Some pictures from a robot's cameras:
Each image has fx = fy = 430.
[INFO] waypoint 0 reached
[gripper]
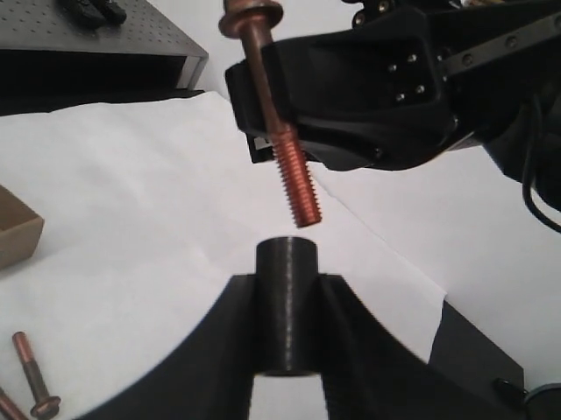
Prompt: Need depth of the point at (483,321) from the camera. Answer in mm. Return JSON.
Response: {"result_mm": 711}

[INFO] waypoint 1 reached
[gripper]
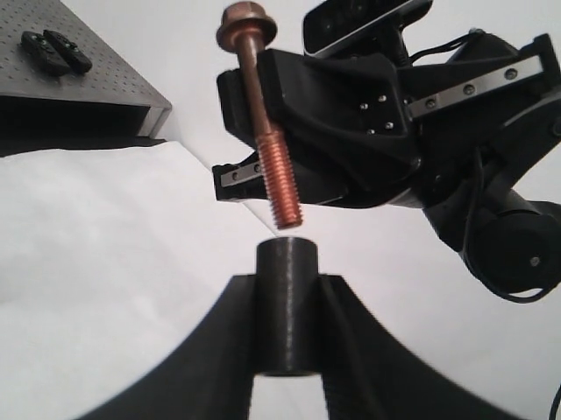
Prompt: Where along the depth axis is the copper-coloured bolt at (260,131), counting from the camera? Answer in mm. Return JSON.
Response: {"result_mm": 127}

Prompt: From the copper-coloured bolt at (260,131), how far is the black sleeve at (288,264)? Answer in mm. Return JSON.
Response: {"result_mm": 41}

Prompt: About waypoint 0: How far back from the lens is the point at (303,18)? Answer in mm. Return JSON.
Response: {"result_mm": 719}

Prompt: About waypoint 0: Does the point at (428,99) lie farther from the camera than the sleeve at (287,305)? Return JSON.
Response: {"result": true}

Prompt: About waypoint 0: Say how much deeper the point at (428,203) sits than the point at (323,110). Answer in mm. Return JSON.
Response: {"result_mm": 573}

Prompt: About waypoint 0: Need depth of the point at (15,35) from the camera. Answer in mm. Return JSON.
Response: {"result_mm": 530}

